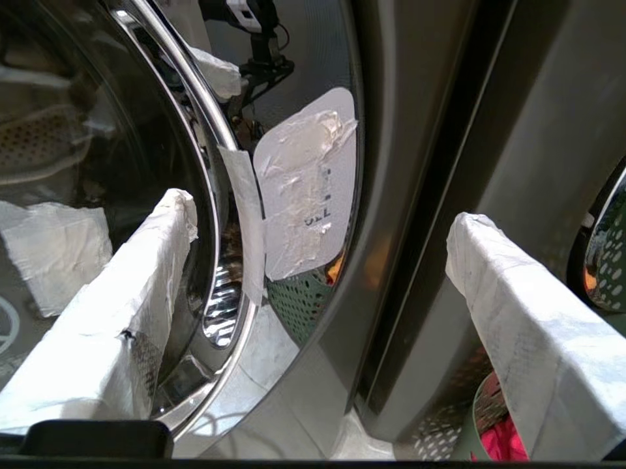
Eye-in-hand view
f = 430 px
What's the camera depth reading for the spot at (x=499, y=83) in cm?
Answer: Approx. 22.1 centimeters.
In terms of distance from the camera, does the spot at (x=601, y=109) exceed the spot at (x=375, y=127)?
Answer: Yes.
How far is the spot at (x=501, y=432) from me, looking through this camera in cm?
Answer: Approx. 52.1 centimeters.
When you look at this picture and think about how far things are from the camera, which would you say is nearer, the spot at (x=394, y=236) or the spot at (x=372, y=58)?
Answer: The spot at (x=372, y=58).
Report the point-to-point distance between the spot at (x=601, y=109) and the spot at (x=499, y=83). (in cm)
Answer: Approx. 5.7 centimeters.
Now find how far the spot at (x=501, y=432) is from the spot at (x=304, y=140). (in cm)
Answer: Approx. 50.2 centimeters.
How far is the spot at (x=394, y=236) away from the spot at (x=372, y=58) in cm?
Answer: Approx. 12.4 centimeters.
